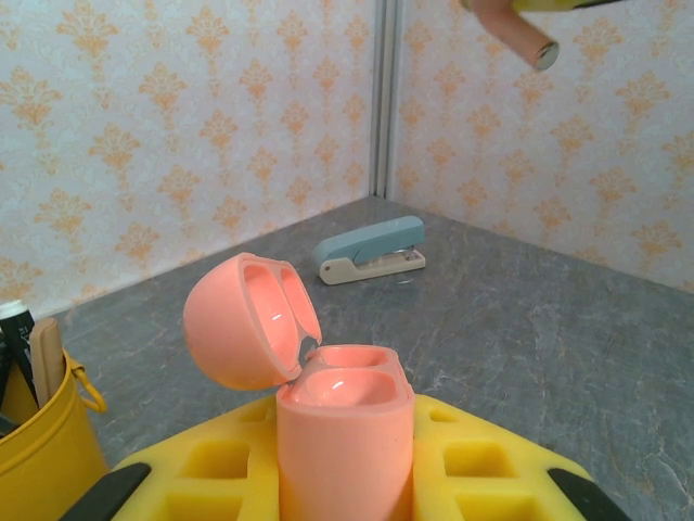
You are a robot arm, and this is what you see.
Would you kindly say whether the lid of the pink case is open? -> Yes, it is open.
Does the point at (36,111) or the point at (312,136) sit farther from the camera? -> Between the point at (36,111) and the point at (312,136), the object deeper in the scene is the point at (312,136).
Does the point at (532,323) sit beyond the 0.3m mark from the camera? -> Yes
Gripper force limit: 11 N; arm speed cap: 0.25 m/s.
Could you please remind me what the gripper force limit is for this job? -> The gripper force limit for this job is 11 N.
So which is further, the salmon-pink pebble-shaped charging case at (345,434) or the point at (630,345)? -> Of the pair the salmon-pink pebble-shaped charging case at (345,434) and the point at (630,345), the one farther out is the point at (630,345).
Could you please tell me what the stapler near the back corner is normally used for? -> It is normally used for fastening sheets of paper together with staples.
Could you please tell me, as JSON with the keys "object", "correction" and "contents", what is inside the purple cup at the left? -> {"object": "cup at the left", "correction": "the cup is yellow, not purple", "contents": "pens or similar stick-like items"}
